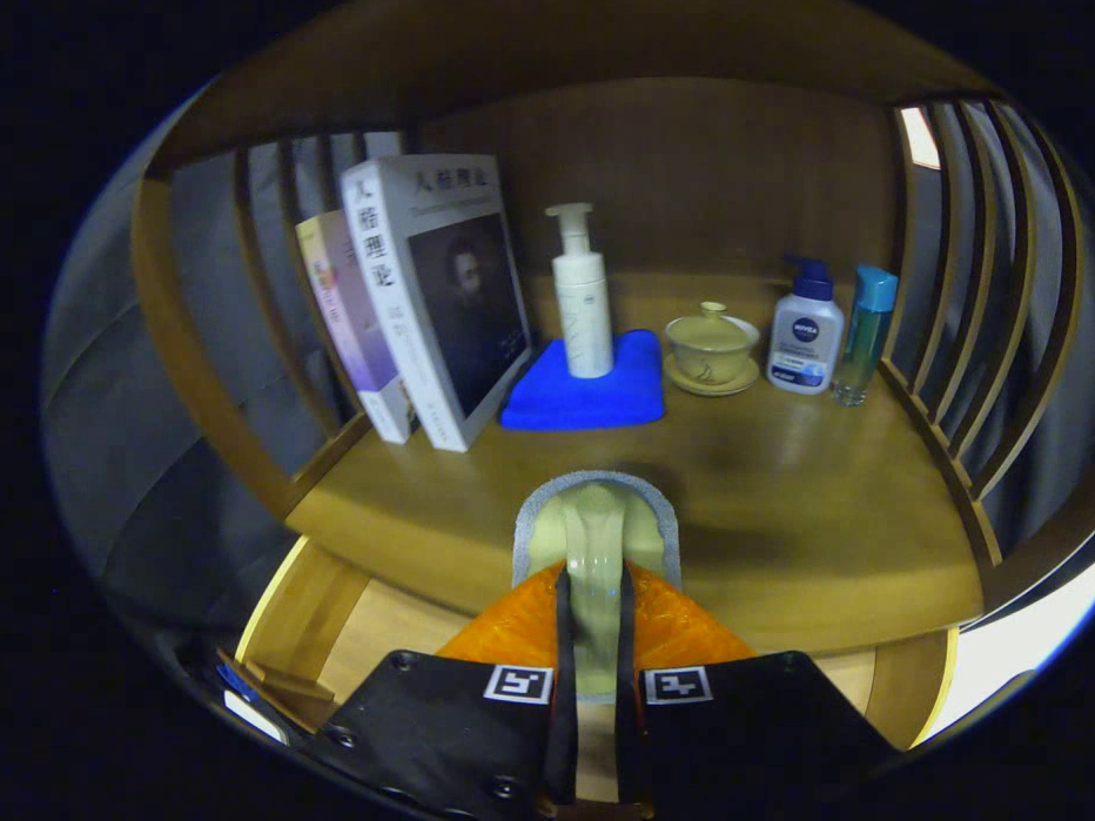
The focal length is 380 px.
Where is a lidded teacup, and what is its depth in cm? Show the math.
Pixel: (710, 345)
Opposite edges: (667, 348), (753, 348)
Size in the image = 753 - 667 = 86 px
Real size ≈ 7.1 cm
Distance = focal length × real size / size in the image = 380 × 7.1 / 86 = 31.4 cm
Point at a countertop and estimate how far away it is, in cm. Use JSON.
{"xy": [783, 529], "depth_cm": 20.7}
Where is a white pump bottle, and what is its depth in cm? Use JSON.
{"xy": [582, 294], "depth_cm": 30.2}
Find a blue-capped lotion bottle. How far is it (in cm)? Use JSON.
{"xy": [804, 340], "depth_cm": 28.5}
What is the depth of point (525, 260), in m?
0.387
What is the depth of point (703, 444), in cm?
28.1
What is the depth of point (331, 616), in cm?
23.7
